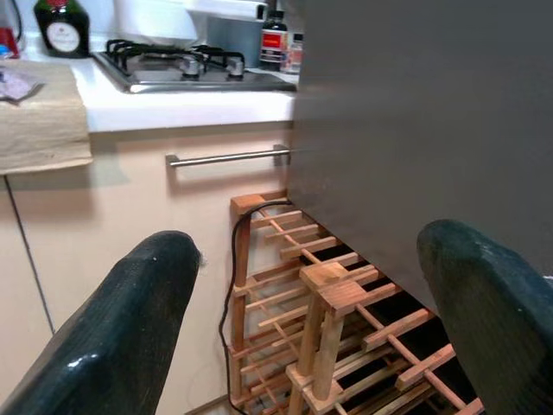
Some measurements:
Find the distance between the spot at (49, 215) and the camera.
Around 44.7 cm.
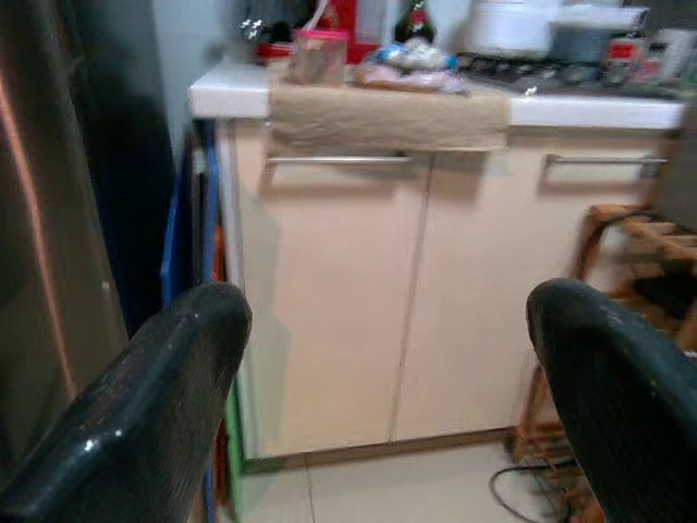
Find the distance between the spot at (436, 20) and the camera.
Around 101.6 cm.
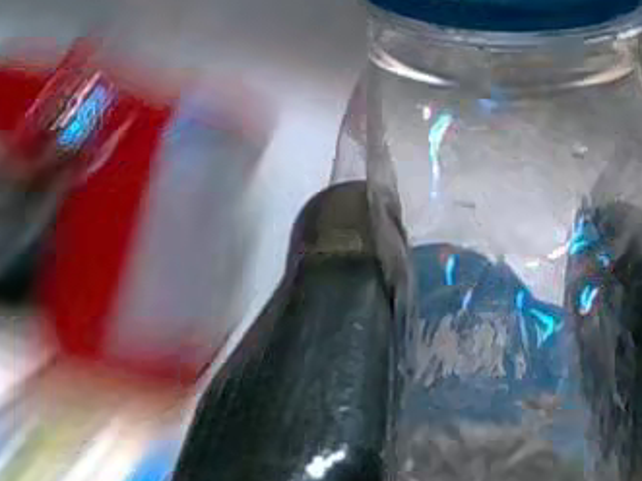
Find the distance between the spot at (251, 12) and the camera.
Around 84.6 cm.
